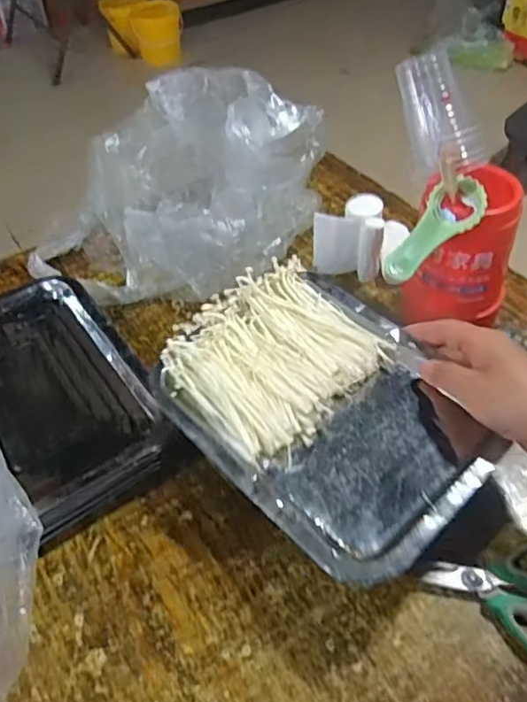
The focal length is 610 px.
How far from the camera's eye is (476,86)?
232.5 centimetres

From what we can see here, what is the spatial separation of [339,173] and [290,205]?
156mm

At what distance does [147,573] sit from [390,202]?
511mm

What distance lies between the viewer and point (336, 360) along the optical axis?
492 mm

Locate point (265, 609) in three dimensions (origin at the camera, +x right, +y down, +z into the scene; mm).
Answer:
(1, 185, 441)

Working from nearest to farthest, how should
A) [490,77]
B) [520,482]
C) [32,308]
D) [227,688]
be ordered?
[227,688] → [520,482] → [32,308] → [490,77]

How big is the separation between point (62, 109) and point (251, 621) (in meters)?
2.37

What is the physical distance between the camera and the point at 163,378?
49.5cm

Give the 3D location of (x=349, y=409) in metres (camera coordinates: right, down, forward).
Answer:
(0.068, 0.046, 0.483)

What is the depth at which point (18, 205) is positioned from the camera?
7.095 feet

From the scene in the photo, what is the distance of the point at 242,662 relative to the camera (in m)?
0.42

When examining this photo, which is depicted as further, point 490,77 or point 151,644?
point 490,77

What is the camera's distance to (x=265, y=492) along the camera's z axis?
42.6 centimetres

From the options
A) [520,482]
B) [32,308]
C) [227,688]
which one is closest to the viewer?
[227,688]

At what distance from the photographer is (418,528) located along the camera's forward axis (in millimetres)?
393

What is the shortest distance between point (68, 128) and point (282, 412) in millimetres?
2226

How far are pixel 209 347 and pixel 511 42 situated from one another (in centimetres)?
221.4

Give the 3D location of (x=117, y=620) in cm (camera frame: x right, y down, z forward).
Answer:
(-10.4, 19.2, 44.1)

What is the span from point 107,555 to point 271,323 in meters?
0.23

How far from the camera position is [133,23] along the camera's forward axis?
237.6cm

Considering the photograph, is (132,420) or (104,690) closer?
(104,690)

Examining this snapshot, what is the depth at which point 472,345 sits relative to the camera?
448mm

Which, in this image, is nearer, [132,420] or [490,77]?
[132,420]
